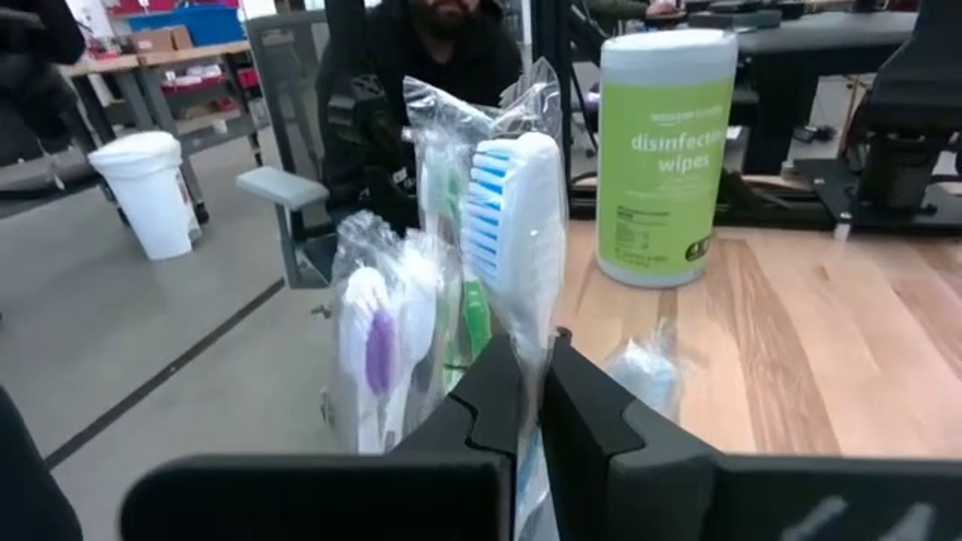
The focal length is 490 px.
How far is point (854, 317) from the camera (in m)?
0.395
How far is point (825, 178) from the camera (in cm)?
59.0
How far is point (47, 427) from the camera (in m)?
1.535
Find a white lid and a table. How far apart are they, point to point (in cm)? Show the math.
White lid: pixel (669, 48), depth ~ 36.2 cm
Table: pixel (812, 331), depth ~ 38.5 cm
Offset in the image plane ~ 24.7 cm
Depth offset = 38.5 - 36.2 = 2.3 cm
Distance = sqrt(offset in the image plane**2 + depth offset**2) = sqrt(24.7**2 + 2.3**2) = 24.8 cm
